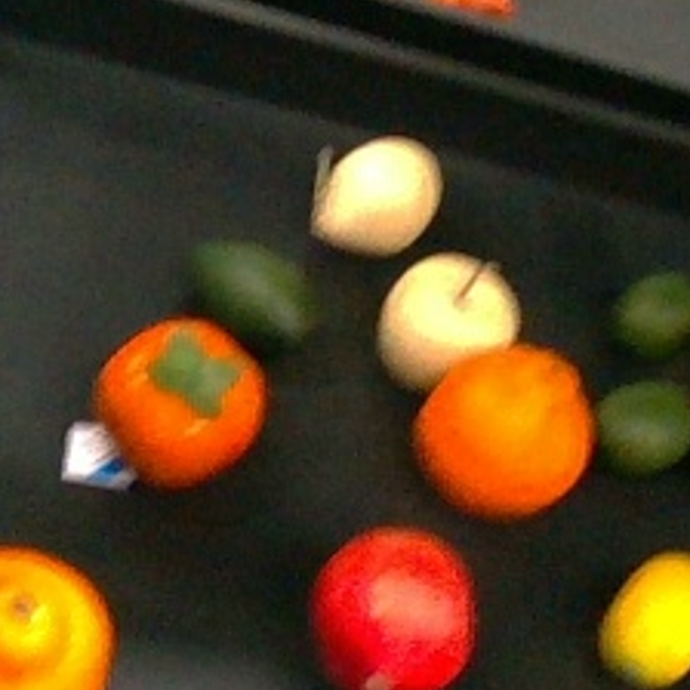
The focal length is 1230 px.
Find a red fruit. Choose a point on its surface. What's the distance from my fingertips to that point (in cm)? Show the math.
Where the fingertips would meet: at (410, 530), depth ≈ 10.2 cm
Red fruit: at (389, 596), depth ≈ 56.5 cm
Forward = object depth - fingertip depth = 56.5 - 10.2 = 46.3 cm
Right of the fingertips ≈ 3.1 cm
Down from the fingertips ≈ 12.8 cm
Straight-line distance = sqrt(forward^2 + right^2 + down^2) = sqrt(46.3^2 + 3.1^2 + 12.8^2) = 48.1 cm
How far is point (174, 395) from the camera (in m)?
0.619
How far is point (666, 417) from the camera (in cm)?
77.3
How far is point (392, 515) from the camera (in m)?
0.683
